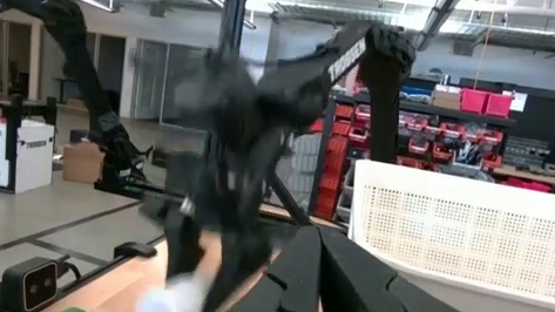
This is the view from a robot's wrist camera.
Query: From where this photo was taken, how far away is the surface at x=372, y=280? Give it in m.
Result: 0.07
Query: what depth is the surface at x=425, y=137 at
Give it in m.
Result: 2.09
Query: Which is closer to where the photo was taken from, the surface at x=56, y=184 or the surface at x=5, y=163?
Result: surface at x=5, y=163
Query: Determine whether the surface at x=306, y=143 or the surface at x=478, y=140 is closer to the camera.
Result: surface at x=478, y=140
Query: How far does the surface at x=306, y=143 sit from the surface at x=478, y=140? Give it in m.
Result: 1.04
Query: The surface at x=5, y=163 is how far from the surface at x=372, y=280? Give it in m.
Result: 3.34
Query: What distance separates the surface at x=472, y=133 from the camera? Give it in m.
Result: 2.00
